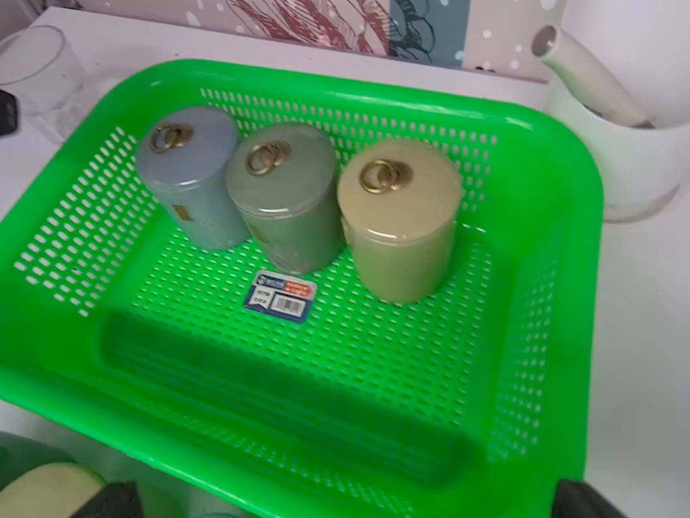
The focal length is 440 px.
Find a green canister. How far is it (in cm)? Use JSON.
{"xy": [280, 171], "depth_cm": 30.4}
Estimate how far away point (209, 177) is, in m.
0.318
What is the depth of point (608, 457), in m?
0.282
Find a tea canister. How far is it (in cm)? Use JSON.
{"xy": [399, 182], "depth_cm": 28.5}
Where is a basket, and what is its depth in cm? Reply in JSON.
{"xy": [390, 426], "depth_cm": 30.3}
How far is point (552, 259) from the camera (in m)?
0.267
